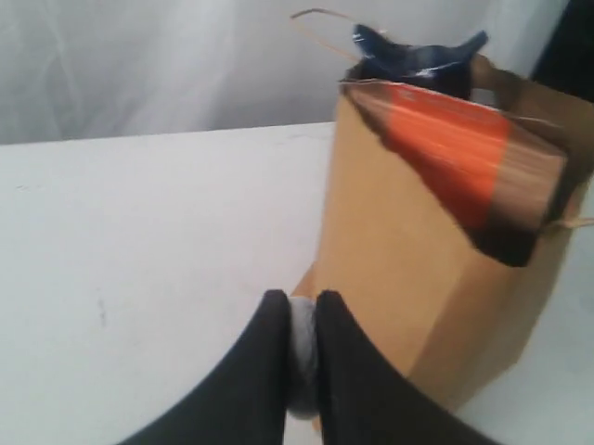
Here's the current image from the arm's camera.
What's the distance between pixel [232, 210] and pixel [505, 196]? Measure in cm. Answer in a sentence.
My estimate is 36.6 cm.

Say which is more distant from the camera: pixel [149, 168] or pixel [334, 44]. Tell me briefly.
Looks like pixel [334, 44].

Would you say pixel [505, 196] or pixel [85, 184] is farther from the camera? Answer in a sentence.
The farther one is pixel [85, 184].

